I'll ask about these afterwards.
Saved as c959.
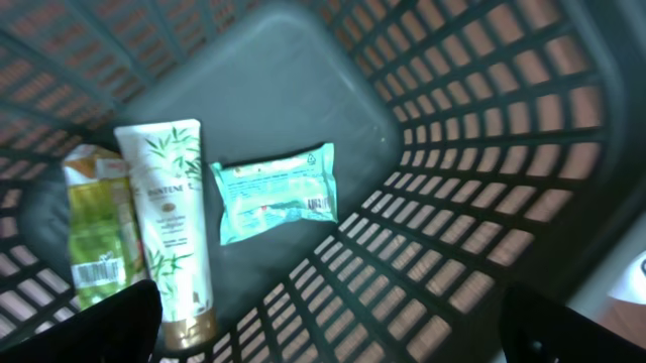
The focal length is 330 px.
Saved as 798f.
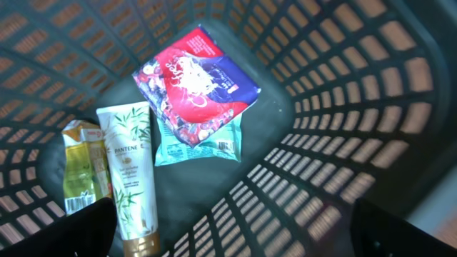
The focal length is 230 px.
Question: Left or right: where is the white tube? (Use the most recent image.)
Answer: left

